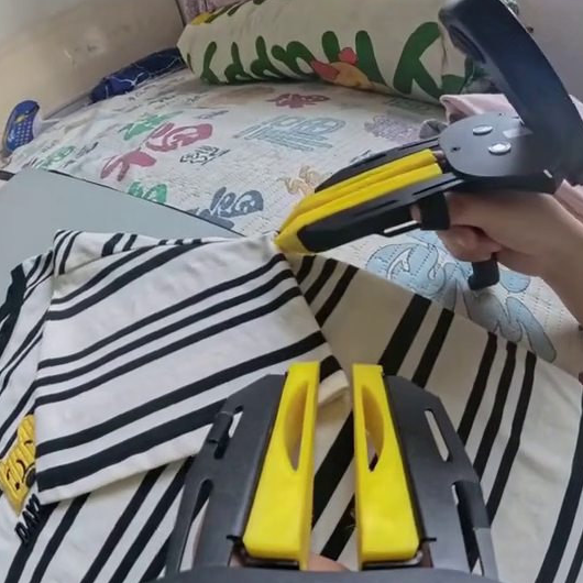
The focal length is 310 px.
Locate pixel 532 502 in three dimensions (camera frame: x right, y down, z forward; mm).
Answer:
(114, 95, 92)

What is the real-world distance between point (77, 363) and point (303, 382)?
0.162m

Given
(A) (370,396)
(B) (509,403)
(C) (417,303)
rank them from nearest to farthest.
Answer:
(A) (370,396)
(B) (509,403)
(C) (417,303)

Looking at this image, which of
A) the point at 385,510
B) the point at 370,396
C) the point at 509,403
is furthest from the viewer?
the point at 509,403

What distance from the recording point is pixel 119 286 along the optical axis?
0.209 metres

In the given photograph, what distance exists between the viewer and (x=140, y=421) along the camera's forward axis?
14.5cm

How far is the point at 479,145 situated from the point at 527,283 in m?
0.112

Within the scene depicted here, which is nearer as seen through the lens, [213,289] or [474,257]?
[474,257]

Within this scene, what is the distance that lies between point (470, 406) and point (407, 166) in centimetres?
12.3

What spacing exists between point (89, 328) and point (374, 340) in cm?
18.9

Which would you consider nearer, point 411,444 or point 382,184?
point 411,444

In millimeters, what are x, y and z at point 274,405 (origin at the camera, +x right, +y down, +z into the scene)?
(-6, 36, 93)

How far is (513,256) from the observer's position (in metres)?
0.144

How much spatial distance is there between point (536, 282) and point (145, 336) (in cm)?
26.5

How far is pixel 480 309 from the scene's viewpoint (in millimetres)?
167

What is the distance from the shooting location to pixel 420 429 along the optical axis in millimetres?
77

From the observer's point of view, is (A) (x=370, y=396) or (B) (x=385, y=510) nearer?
(B) (x=385, y=510)

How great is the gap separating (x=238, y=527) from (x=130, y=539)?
10.8 centimetres

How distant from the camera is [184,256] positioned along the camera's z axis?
214mm

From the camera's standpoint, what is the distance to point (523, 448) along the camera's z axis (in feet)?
0.362

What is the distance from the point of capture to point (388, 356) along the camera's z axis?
0.501 ft

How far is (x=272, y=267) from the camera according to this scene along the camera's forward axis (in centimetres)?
20.0

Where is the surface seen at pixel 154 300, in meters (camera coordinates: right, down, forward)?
(-0.091, 0.003, 0.198)
